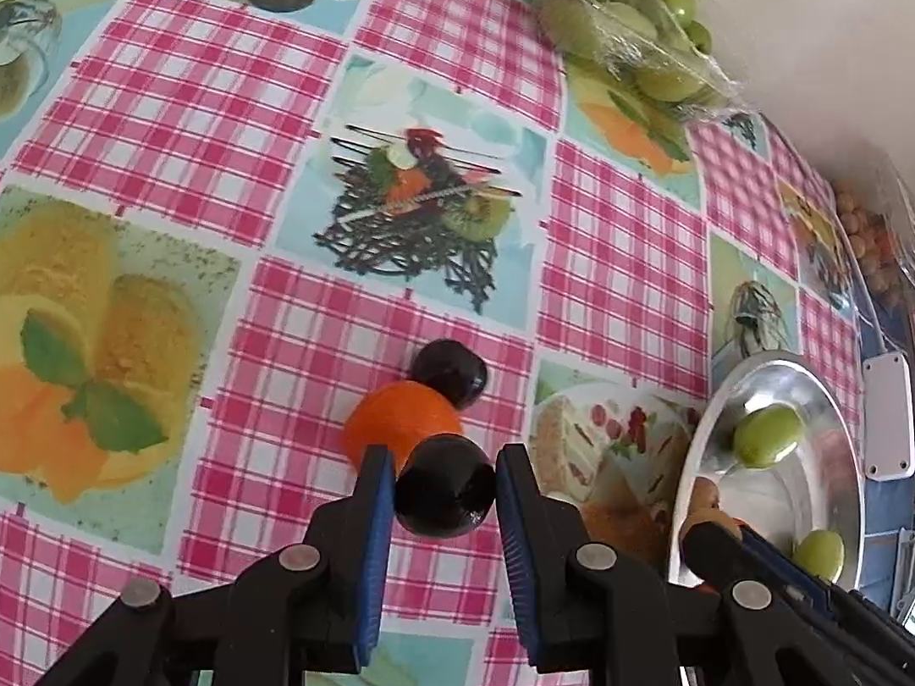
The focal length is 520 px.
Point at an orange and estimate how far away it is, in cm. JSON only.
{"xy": [406, 412], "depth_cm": 16.5}
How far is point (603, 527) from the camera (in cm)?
22.0
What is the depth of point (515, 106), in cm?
26.7
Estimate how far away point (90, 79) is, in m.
0.179
